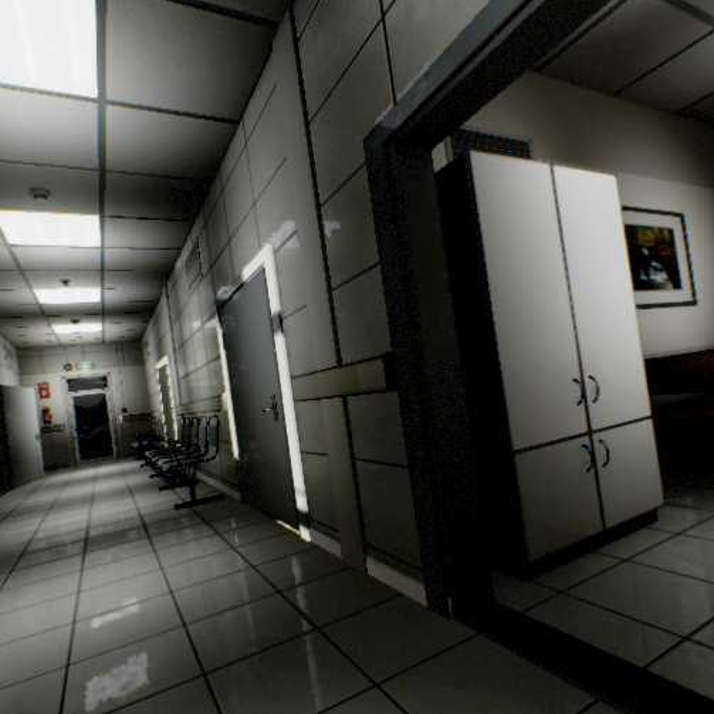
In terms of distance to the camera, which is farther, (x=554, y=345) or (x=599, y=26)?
(x=599, y=26)

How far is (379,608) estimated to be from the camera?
6.85ft

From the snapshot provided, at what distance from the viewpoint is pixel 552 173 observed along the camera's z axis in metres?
2.60

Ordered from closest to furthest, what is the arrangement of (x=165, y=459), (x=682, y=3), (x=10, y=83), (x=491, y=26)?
1. (x=491, y=26)
2. (x=10, y=83)
3. (x=682, y=3)
4. (x=165, y=459)

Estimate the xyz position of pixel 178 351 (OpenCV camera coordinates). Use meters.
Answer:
(-3.04, -0.07, 7.59)

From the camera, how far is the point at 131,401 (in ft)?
42.1

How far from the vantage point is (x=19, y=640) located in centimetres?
218

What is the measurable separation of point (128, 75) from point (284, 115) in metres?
1.11

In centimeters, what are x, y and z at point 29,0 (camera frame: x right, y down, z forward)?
(-172, -186, 243)

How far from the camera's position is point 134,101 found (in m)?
3.30

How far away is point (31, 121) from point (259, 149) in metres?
1.65

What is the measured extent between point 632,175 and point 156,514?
5.68 m

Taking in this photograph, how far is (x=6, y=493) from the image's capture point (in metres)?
8.13

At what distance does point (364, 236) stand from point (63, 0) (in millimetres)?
2052

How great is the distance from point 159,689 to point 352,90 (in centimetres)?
275

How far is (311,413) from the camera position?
3.04m

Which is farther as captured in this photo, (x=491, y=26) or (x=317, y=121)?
(x=317, y=121)

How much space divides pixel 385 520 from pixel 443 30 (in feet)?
7.00

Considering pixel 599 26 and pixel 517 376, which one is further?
pixel 599 26

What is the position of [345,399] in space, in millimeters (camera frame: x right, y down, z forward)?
(-71, 252, 2590)

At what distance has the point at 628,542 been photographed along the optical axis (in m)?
2.50

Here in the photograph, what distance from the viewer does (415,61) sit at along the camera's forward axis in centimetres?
188

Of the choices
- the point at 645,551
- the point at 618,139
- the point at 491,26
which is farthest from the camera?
the point at 618,139
